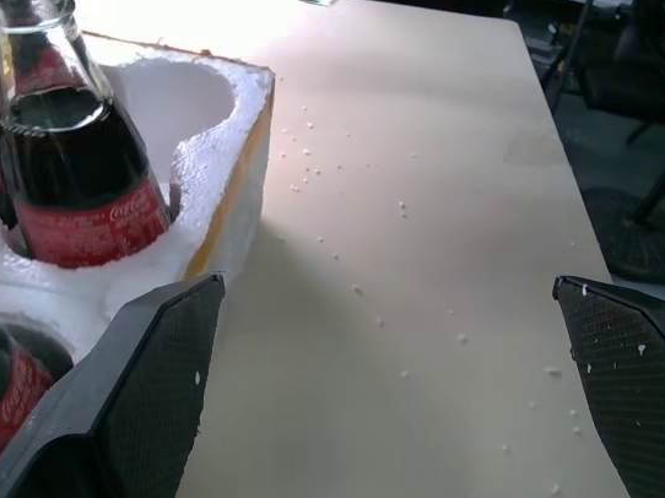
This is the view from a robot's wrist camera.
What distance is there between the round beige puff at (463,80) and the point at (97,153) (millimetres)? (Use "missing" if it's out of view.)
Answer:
missing
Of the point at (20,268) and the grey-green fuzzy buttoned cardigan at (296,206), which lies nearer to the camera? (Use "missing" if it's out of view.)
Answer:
missing
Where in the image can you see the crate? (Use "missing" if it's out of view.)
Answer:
(217,167)
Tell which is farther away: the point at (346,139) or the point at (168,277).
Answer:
The point at (346,139) lies farther out.
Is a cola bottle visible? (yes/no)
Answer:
yes
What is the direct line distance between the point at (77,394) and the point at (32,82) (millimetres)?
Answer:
The distance is about 117 millimetres.
